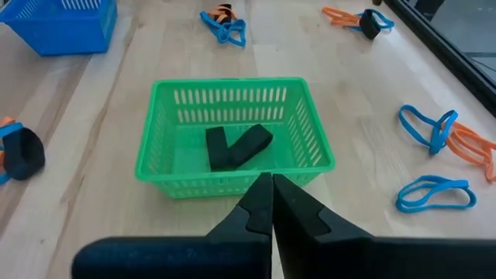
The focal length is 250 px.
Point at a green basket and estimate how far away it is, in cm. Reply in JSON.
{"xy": [195, 105], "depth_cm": 26.3}
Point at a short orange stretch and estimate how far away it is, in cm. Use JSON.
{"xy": [343, 18], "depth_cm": 45.3}
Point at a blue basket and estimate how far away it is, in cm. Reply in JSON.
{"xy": [63, 26], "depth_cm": 31.3}
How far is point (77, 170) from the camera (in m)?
0.240
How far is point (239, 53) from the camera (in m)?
0.378
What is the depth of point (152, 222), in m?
0.214
